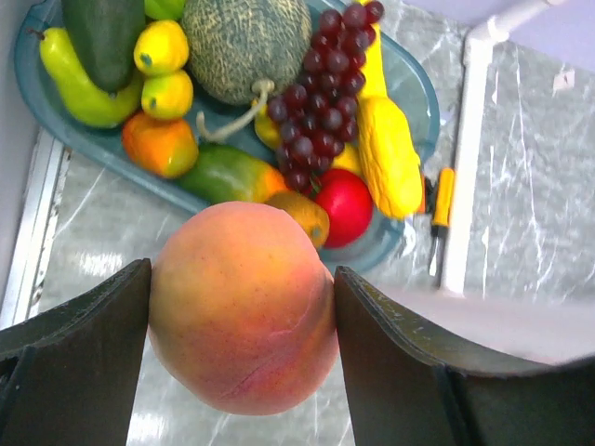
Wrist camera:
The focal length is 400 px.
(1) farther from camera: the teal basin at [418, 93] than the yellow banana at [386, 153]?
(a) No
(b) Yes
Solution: (b) Yes
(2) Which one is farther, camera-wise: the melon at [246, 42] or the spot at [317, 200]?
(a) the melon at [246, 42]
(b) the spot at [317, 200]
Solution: (b) the spot at [317, 200]
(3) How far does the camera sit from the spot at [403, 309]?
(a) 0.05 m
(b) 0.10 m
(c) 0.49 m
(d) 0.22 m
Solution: (b) 0.10 m
